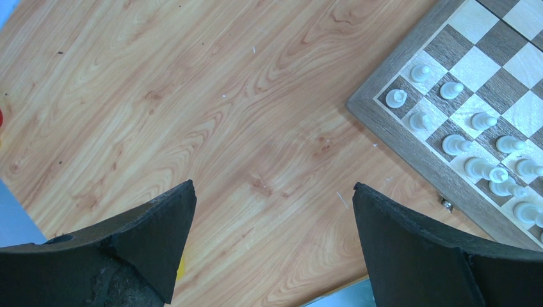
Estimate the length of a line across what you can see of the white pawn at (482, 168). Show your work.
True span: about 3.9 cm
Edge pixels: (464, 165), (508, 174)
Apparent span = sqrt((508 - 464)^2 + (174 - 165)^2) = 45 px
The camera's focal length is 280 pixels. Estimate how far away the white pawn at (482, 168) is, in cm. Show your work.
Depth = focal length * true span / apparent span = 280 * 3.9 / 45 = 24.3 cm
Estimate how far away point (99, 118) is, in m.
0.377
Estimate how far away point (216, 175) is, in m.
0.346
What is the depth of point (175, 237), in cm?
11.9
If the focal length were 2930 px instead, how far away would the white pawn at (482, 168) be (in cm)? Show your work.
Depth = focal length * true span / apparent span = 2930 * 3.9 / 45 = 253.9 cm
